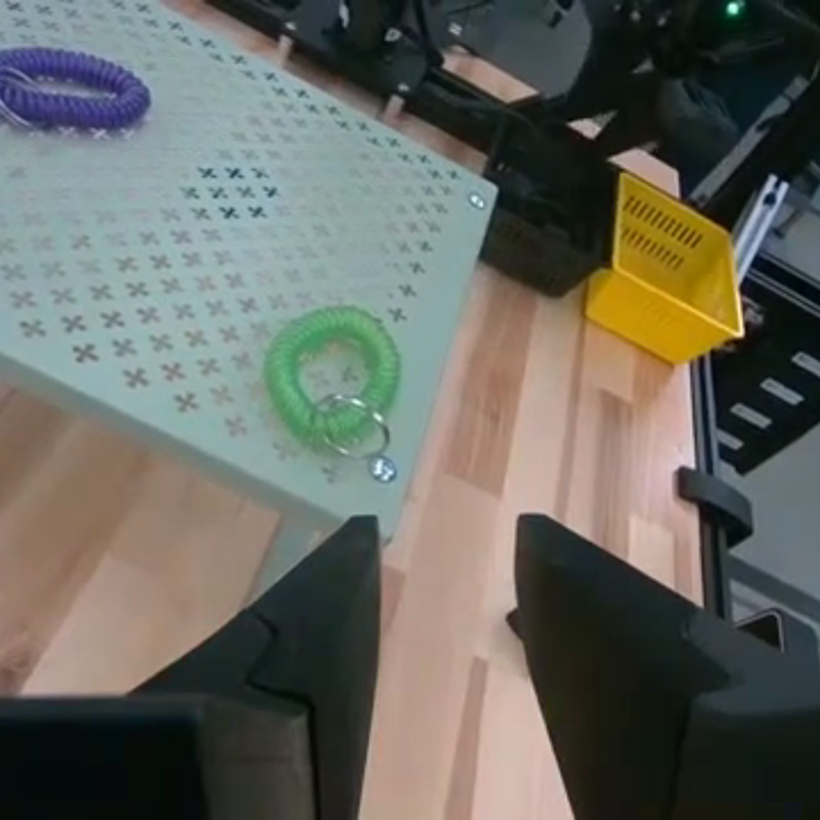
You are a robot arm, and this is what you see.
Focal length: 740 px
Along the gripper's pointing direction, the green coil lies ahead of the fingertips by 15.0 cm.
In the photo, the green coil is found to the left of the gripper.
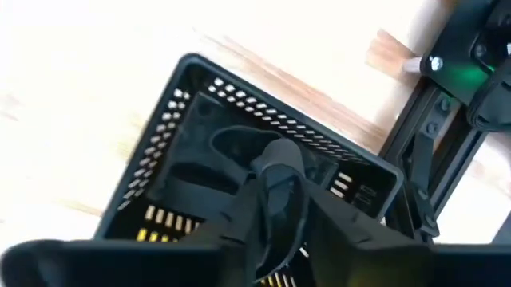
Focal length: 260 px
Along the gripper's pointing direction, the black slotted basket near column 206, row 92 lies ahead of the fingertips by 7.9 cm.
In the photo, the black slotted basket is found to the left of the gripper.
